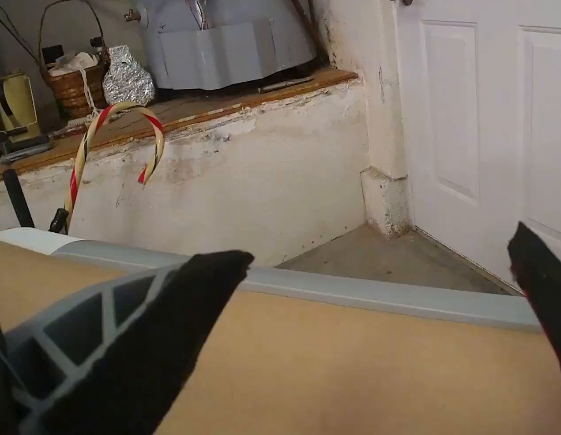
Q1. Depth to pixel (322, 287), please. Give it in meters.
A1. That's 0.267 m.

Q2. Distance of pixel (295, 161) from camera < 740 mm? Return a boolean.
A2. False

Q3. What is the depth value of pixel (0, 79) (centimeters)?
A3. About 124.6 cm from the camera.

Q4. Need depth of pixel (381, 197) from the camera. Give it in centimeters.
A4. 156.1 cm or so.

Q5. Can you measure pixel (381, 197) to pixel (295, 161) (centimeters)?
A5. Just about 35.9 cm.

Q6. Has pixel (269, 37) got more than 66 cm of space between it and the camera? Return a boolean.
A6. True

